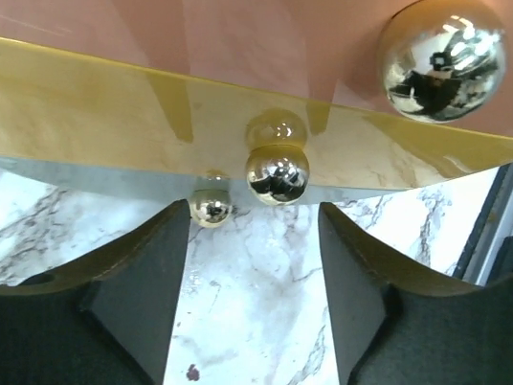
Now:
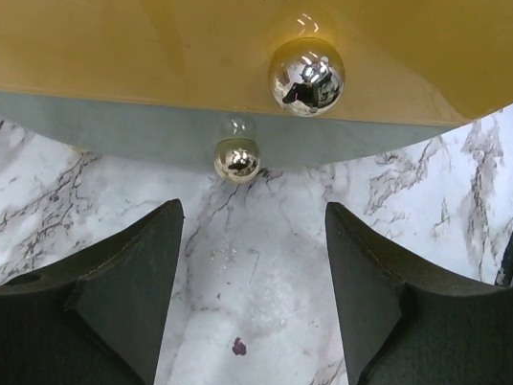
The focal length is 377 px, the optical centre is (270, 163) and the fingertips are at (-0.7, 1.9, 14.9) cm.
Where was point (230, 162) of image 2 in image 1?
[204, 209]
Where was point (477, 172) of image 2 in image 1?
[426, 220]
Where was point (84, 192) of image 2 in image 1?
[61, 218]
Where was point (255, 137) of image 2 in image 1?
[228, 188]
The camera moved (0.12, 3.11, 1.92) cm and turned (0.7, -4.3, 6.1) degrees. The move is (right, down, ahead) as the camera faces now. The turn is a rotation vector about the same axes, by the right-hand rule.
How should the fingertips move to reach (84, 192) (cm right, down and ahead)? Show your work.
Match in image 1: (61, 218)
Lens distortion: small
Without the rotation = (61, 218) rotated by (-0.7, 4.3, -6.1) degrees = (103, 240)
Parallax in y = 240 - 192 = 48 px
Pixels from centre = 240 - 163 = 77 px
Depth = (focal length × move down - pixels from centre × move ahead) / parallax = (377 × 3.11 - 77 × 1.92) / 48 = (1172.47 - 147.84) / 48 = 1024.63 / 48 = 21.3 cm
Right of the camera = (x - centre x) × depth / focal length = (84 - 270) × 21.3 / 377 = -10.5 cm
Down from the camera = (y - centre y) × depth / focal length = (192 - 163) × 21.3 / 377 = 1.6 cm
Offset = (right, down, depth) - fingertips = (-10.5, 1.6, 21.3) - (-0.7, 1.9, 14.9) = (-9.8, -0.3, 6.4) cm
Between the fingers? no
